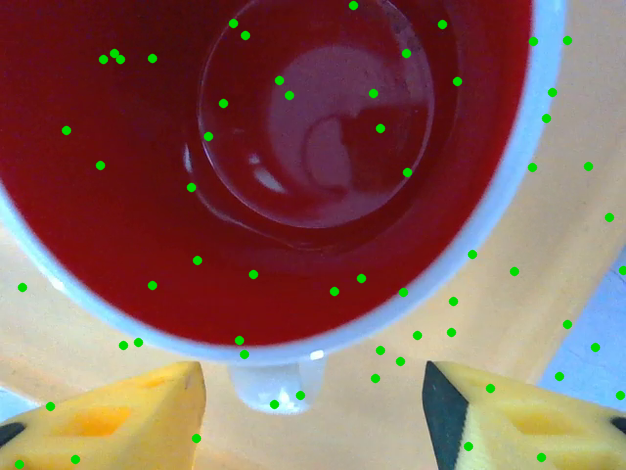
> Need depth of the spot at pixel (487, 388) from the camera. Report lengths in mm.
74
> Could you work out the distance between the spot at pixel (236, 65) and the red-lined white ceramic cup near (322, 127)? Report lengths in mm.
33
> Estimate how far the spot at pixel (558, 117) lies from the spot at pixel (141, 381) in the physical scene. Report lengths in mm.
130
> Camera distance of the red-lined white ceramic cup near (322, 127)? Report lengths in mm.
120
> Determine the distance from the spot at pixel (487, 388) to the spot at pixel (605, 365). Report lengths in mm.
88
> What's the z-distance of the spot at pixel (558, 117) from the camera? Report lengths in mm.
112
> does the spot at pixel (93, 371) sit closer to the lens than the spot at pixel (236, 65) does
nope
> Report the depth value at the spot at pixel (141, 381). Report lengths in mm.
79
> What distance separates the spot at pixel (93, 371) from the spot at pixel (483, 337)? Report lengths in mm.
163
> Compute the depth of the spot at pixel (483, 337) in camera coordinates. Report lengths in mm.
132
